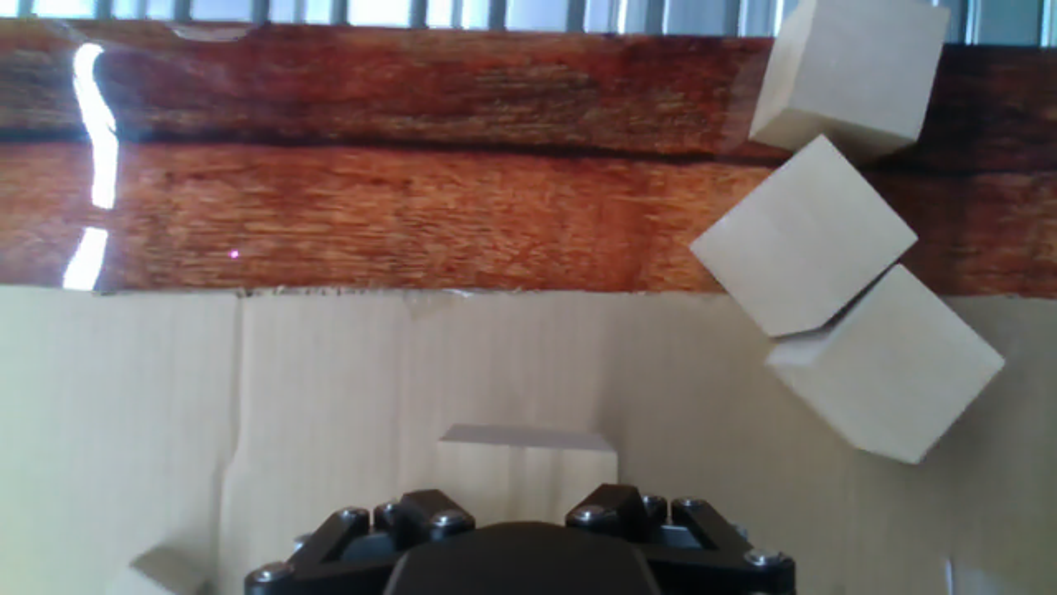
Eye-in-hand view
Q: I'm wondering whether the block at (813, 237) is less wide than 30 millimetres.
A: no
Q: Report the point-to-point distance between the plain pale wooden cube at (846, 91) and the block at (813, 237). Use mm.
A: Just about 65 millimetres.
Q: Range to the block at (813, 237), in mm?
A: It's 320 millimetres away.
